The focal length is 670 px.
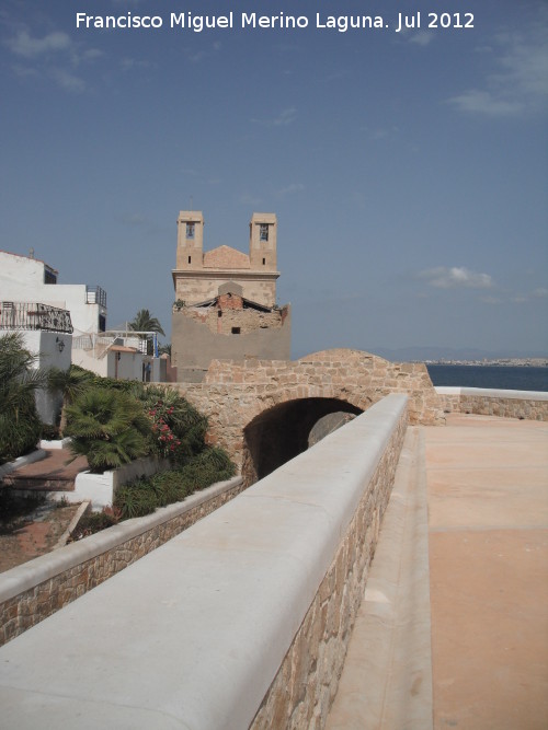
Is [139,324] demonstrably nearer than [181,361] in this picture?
No

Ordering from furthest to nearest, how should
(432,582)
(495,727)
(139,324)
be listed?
(139,324), (432,582), (495,727)

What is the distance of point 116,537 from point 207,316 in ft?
77.9

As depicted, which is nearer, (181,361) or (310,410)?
(310,410)

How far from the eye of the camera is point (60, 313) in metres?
23.1

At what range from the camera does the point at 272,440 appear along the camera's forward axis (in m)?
22.9

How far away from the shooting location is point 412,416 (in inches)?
549

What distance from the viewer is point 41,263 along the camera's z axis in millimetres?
32312

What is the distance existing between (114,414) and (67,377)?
4.66m

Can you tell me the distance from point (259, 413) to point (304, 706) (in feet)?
50.3

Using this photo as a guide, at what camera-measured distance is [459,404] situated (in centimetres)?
1861

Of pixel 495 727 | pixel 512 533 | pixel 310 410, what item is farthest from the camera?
pixel 310 410

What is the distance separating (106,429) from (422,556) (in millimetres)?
10497

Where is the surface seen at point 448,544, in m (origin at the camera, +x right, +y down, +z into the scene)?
(1.19, 1.22, 4.53)

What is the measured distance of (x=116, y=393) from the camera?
1491 centimetres

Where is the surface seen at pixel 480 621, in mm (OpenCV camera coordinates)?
(1007, 1250, 3258)

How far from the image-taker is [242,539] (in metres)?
2.28

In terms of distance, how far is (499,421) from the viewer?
48.4ft

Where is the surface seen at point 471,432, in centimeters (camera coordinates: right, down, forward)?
(356, 122, 1203)

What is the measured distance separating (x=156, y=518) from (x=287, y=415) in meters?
9.34

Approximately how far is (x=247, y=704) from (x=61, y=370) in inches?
811

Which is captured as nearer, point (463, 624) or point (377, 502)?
point (463, 624)

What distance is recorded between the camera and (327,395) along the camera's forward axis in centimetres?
1622
